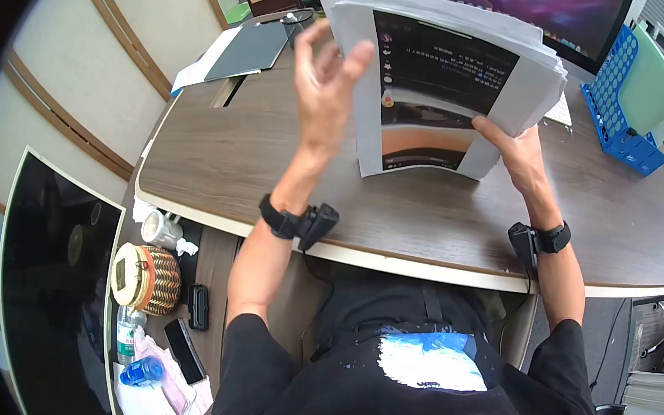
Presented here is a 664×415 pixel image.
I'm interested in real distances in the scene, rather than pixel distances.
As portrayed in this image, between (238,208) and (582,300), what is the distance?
2.050 feet

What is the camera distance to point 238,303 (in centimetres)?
32.1

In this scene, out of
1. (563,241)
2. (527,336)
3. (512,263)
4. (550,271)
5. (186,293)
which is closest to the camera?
(563,241)

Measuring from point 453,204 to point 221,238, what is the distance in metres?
0.519

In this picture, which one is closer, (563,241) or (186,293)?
(563,241)

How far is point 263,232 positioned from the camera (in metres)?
0.307

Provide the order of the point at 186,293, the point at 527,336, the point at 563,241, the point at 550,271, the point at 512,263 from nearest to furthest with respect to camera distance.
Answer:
the point at 563,241 → the point at 550,271 → the point at 512,263 → the point at 527,336 → the point at 186,293

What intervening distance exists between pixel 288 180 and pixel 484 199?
1.099ft

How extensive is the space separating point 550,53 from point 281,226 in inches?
13.00

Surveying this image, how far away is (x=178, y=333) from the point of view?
20.18 inches

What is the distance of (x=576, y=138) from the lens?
0.399 m

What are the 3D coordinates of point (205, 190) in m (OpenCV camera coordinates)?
(-0.269, -0.038, 0.498)

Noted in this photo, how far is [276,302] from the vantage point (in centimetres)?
50.9

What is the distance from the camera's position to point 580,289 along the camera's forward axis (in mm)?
240

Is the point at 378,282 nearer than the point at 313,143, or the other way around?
the point at 313,143

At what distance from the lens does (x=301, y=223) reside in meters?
0.331

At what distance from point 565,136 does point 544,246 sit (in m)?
0.367

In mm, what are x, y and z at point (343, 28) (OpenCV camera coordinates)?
(5, -187, 222)

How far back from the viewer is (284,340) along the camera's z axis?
1.623 ft

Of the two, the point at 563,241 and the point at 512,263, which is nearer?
the point at 563,241

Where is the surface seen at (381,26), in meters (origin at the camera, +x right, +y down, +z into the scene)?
(0.041, -0.174, 0.199)

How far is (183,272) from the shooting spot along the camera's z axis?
0.568m

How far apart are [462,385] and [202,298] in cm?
55.5
